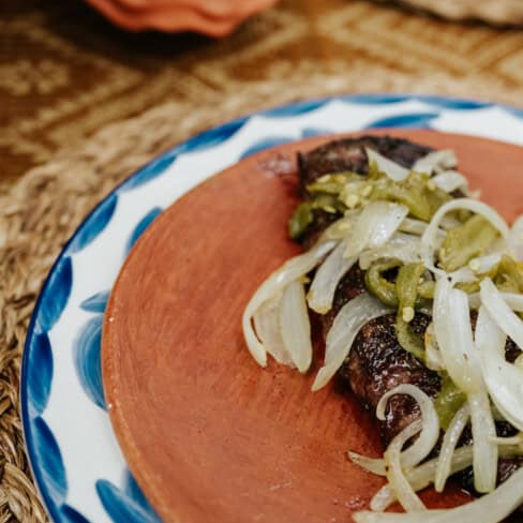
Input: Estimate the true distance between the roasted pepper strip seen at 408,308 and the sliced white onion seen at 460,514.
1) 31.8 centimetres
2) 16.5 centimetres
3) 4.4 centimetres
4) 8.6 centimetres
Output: 4) 8.6 centimetres
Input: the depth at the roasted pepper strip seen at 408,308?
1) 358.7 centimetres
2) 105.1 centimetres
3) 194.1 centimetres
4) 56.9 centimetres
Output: 4) 56.9 centimetres
